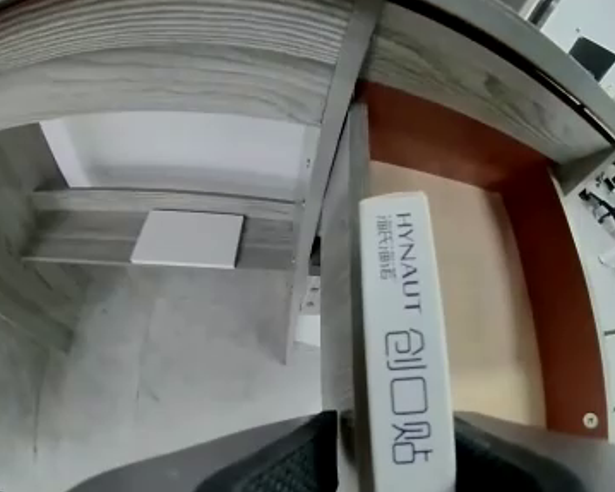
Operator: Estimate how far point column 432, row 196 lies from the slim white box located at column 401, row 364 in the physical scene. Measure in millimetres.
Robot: Roughly 184 mm
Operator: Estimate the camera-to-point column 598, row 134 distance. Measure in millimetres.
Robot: Roughly 108 mm
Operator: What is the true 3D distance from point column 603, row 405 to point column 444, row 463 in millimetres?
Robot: Roughly 176 mm
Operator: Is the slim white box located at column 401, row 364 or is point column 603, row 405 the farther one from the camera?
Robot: Point column 603, row 405
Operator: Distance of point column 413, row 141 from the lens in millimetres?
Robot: Roughly 182 mm
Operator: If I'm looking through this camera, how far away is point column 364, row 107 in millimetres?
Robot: Roughly 141 mm
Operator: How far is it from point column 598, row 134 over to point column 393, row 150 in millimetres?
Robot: Roughly 161 mm
